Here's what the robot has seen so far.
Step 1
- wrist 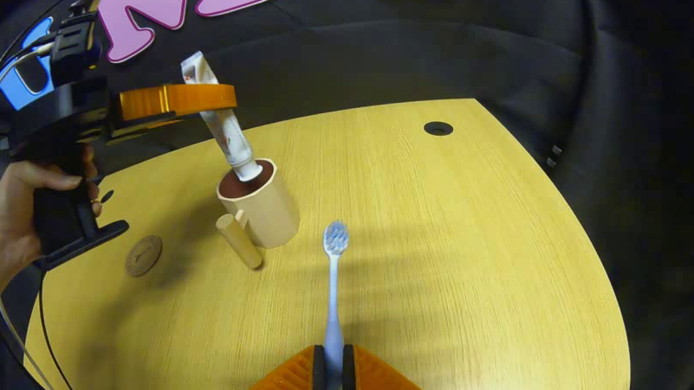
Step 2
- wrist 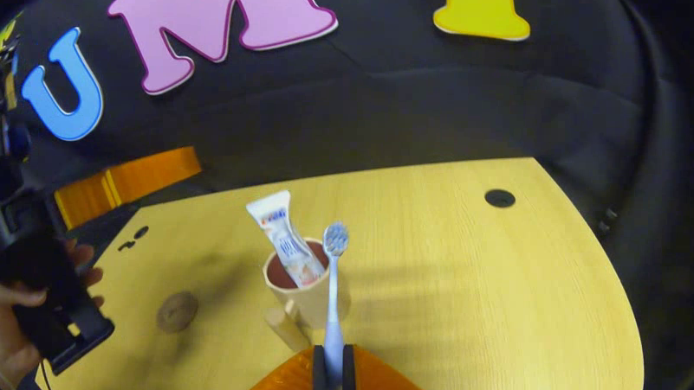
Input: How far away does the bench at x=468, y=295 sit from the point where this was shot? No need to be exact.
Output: 0.29 m.
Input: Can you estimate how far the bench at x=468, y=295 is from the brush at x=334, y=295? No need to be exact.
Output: 0.22 m.
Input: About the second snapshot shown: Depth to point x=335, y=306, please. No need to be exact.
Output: 0.14 m.
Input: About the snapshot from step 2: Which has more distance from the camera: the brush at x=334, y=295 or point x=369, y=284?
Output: Point x=369, y=284.
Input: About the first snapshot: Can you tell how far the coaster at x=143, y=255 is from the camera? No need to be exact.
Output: 0.37 m.
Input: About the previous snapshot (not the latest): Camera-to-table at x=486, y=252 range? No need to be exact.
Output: 0.28 m.
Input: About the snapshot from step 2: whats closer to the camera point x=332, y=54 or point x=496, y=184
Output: Point x=332, y=54.
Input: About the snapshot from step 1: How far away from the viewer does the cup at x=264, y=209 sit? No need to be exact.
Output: 0.30 m.
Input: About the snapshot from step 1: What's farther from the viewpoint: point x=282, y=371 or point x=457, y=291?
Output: Point x=457, y=291.
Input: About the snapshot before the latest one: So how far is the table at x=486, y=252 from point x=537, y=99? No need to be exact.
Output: 0.45 m.
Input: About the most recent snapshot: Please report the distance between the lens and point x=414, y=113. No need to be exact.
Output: 0.47 m.
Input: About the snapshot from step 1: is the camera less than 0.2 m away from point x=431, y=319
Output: No.
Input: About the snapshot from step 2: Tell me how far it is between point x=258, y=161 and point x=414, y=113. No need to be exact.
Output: 0.33 m.
